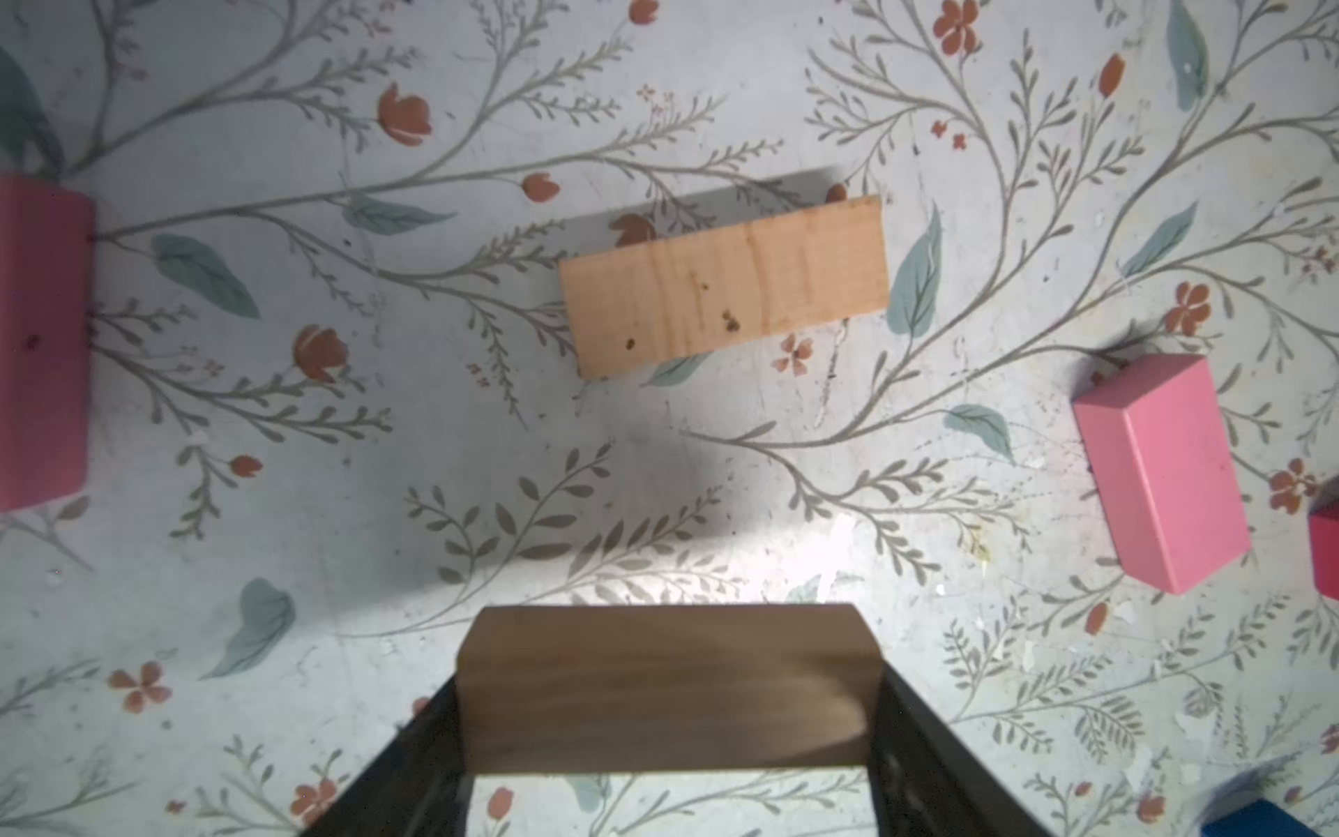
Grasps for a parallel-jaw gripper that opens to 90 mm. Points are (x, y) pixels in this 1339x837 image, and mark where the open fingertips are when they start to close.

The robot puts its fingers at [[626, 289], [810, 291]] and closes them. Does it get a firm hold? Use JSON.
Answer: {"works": false, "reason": "too_narrow"}

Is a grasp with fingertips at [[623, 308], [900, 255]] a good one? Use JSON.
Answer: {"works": false, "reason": "finger_hits_object"}

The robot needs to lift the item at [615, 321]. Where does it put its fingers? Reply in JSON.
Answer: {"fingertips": [[702, 183], [738, 389]]}

